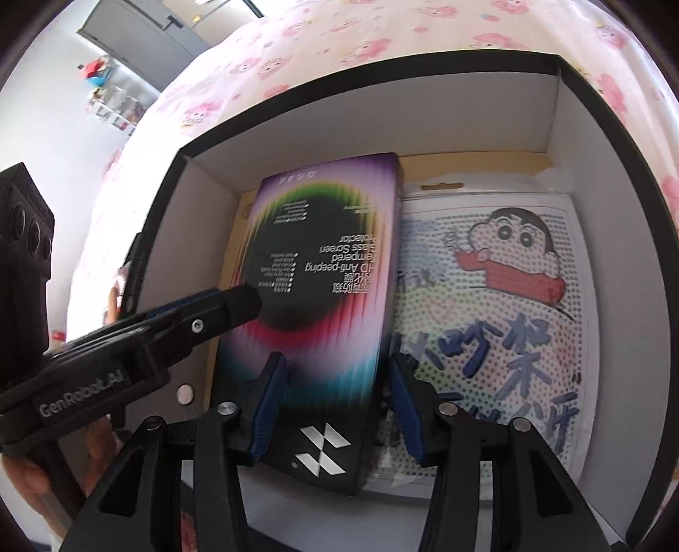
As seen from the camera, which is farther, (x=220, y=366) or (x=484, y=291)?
(x=220, y=366)

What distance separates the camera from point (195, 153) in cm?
15.2

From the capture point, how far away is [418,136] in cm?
12.7

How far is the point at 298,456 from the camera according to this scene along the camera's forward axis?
4.21 inches

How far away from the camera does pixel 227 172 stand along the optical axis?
17.4 cm

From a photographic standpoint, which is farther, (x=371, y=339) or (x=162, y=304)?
(x=162, y=304)

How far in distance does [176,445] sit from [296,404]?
2.55 inches

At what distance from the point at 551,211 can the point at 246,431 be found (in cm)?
16.3

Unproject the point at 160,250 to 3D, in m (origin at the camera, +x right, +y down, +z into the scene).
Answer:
(-0.130, -0.031, 0.160)

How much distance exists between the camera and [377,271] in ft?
0.386

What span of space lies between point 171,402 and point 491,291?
20.8 centimetres

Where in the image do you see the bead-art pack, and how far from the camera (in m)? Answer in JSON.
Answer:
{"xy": [501, 297], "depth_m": 0.100}

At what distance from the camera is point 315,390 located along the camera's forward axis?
0.377 ft

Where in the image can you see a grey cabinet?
[140,38]

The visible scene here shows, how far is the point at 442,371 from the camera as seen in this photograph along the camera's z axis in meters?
0.103

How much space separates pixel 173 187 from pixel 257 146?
7.7cm

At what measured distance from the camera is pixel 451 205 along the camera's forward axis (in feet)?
0.398

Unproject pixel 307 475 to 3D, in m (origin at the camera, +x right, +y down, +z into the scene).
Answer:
(-0.014, 0.087, 0.102)

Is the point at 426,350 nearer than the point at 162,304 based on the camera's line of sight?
Yes
